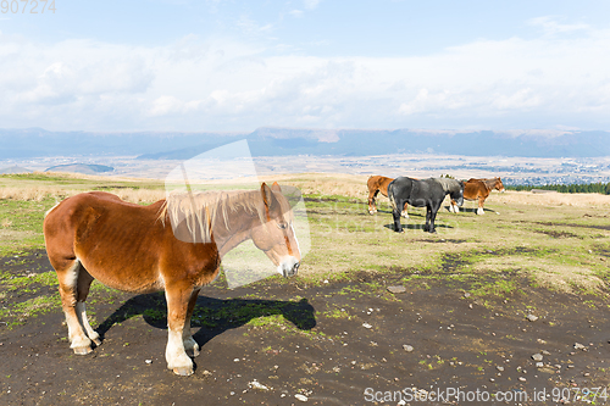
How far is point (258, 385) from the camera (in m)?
4.723
